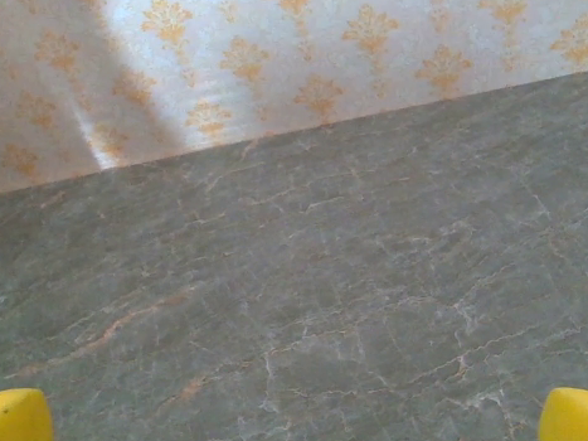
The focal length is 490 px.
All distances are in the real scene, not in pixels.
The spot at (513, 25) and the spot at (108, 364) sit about 51.3 cm from each other.
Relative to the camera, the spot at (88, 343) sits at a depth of 43.0 cm.
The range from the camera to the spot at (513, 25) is 51.5 cm.
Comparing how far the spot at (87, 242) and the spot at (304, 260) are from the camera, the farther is the spot at (87, 242).
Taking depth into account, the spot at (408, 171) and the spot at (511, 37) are 19.1 cm apart.
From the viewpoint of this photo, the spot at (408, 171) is 48.9 cm away.
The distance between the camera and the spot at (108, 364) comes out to 40.5 cm.
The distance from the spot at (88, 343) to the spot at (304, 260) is 20.3 cm.
